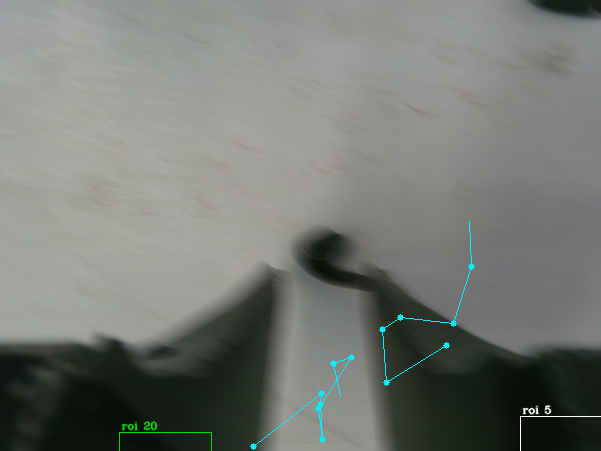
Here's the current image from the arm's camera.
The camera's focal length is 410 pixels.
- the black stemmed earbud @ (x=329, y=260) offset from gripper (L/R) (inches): 0.1 right
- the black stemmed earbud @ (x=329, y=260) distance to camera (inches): 6.2
